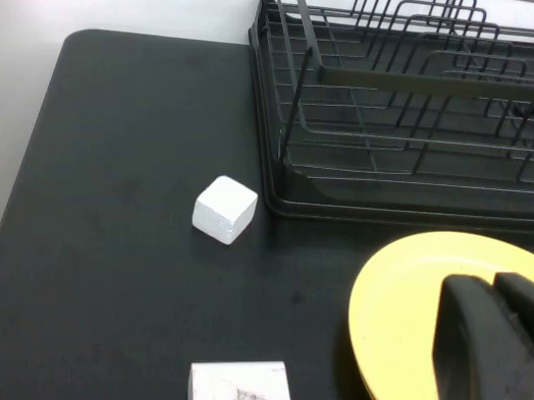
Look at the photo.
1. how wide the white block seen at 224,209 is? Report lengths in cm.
4.4
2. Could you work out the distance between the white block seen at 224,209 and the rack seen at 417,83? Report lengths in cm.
15.7
